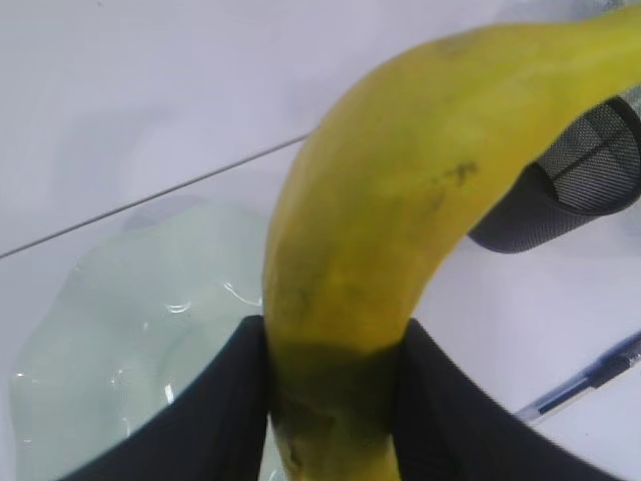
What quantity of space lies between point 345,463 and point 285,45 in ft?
1.141

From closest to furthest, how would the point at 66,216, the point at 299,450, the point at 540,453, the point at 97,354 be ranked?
1. the point at 540,453
2. the point at 299,450
3. the point at 97,354
4. the point at 66,216

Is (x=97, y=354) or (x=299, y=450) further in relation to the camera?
(x=97, y=354)

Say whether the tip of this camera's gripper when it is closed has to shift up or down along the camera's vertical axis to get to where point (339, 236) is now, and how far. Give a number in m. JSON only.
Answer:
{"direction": "up", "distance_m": 0.030}

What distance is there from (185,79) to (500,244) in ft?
0.860

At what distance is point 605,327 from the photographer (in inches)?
13.91

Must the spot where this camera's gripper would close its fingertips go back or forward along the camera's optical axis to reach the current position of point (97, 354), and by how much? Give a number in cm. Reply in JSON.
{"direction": "forward", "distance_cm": 17.6}

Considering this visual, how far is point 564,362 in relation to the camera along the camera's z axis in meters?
0.344

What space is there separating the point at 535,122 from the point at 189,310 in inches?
11.04

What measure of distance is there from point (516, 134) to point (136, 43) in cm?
36.8

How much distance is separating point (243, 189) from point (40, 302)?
0.152 m

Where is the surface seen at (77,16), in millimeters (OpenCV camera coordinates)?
(-188, -160, 383)

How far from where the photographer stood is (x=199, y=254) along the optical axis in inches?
11.99

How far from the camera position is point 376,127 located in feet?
0.271

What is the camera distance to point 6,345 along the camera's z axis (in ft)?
1.040

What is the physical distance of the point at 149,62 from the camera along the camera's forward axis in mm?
379

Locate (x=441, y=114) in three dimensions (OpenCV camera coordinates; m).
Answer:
(0.020, -0.018, 0.081)

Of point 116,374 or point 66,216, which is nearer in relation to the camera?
point 116,374

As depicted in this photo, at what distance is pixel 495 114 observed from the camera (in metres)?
0.081

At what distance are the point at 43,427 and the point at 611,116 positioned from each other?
0.367 metres

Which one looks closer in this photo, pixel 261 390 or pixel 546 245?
pixel 261 390

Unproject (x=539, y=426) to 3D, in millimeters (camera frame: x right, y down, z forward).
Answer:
(145, 135, 331)

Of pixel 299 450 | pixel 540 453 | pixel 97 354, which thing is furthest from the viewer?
pixel 97 354

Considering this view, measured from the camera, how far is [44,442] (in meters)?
0.268

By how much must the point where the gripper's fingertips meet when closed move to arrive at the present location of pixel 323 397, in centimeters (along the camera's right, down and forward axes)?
(-0.2, 0.3, -2.3)

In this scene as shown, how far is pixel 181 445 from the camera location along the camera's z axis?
0.070 meters

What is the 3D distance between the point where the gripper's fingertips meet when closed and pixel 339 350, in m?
0.028
